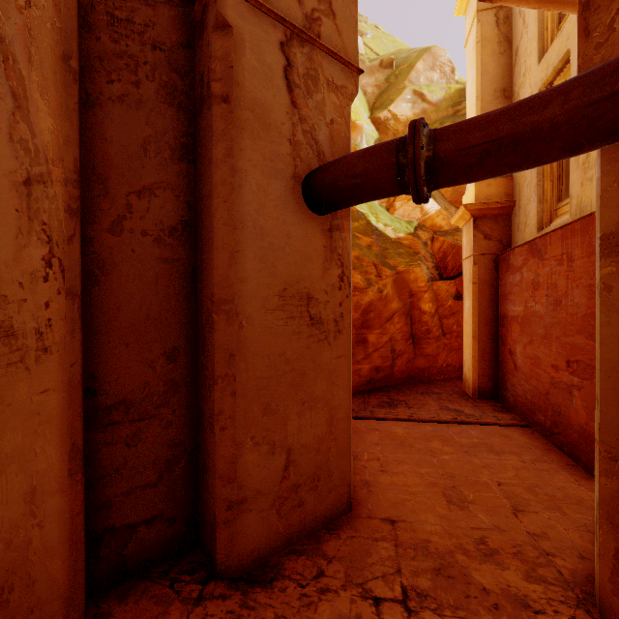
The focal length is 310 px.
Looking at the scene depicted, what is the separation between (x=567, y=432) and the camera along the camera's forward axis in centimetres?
548

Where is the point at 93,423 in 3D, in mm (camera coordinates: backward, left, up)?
(-2873, 2007, -1055)

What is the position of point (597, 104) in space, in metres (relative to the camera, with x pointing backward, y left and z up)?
(-1.94, -1.80, 1.28)

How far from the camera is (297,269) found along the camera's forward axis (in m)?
3.50

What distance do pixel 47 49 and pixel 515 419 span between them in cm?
960

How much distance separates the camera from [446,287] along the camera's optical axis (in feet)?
38.1

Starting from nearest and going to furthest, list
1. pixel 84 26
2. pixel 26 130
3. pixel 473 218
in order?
1. pixel 26 130
2. pixel 84 26
3. pixel 473 218

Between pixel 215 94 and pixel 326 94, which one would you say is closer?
pixel 215 94

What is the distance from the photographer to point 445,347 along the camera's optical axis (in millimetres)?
11484

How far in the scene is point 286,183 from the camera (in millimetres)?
3402

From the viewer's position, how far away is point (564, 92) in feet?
6.80

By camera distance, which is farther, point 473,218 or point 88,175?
point 473,218

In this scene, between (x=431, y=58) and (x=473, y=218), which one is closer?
(x=473, y=218)

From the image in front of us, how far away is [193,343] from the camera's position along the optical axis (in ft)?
11.2

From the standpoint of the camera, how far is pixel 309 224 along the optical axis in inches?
141

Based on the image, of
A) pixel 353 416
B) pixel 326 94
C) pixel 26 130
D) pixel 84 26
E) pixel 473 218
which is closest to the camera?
pixel 26 130

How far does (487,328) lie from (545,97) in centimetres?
768

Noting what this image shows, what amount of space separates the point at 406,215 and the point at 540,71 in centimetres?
642

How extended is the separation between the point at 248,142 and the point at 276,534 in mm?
4122

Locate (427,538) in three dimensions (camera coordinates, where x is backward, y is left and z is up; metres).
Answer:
(-3.58, -1.36, -2.64)

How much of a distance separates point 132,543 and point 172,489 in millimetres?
544

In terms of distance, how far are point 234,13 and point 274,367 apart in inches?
139

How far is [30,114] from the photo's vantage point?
2.32m
